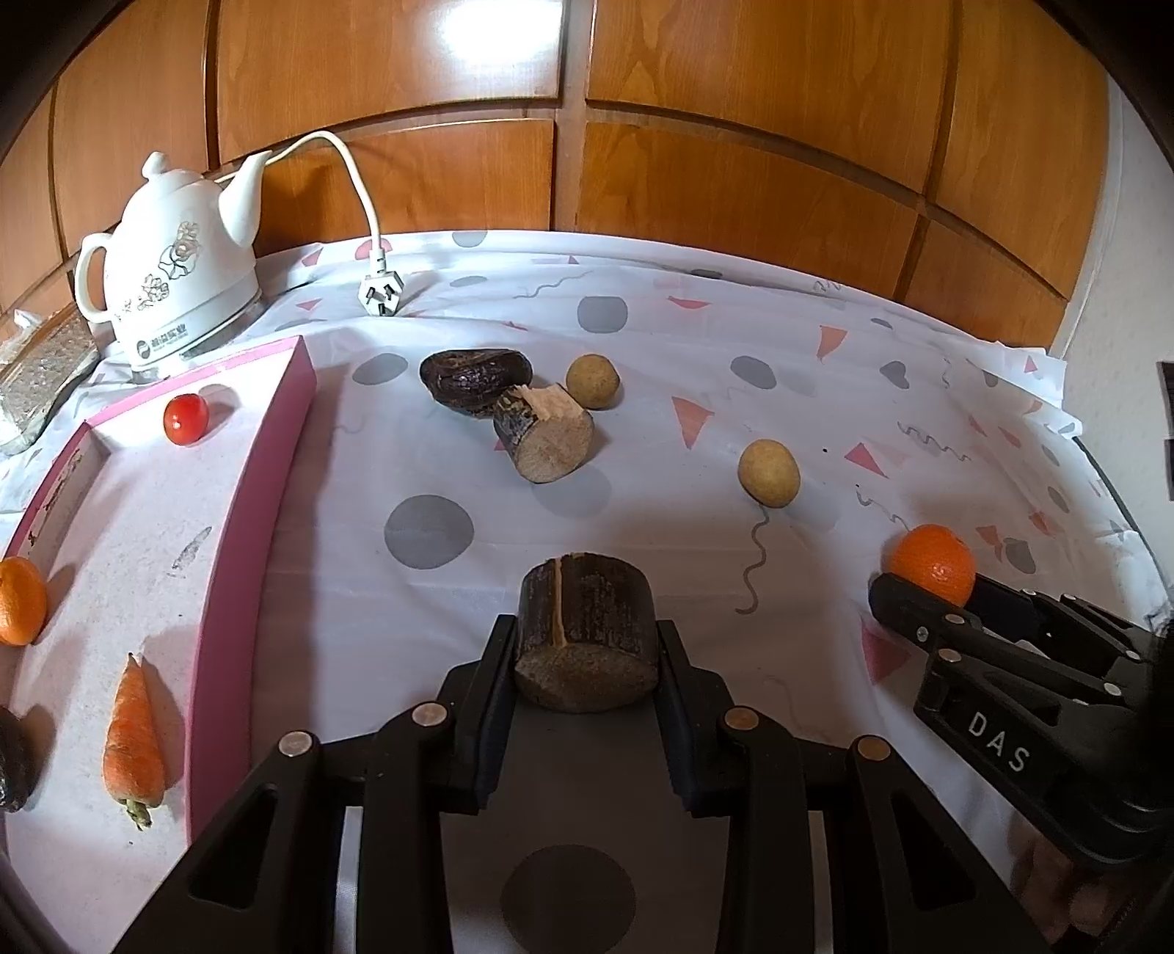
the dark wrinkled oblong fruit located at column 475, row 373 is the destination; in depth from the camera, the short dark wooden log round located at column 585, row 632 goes farther
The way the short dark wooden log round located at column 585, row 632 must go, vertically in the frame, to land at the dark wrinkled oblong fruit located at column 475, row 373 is up.
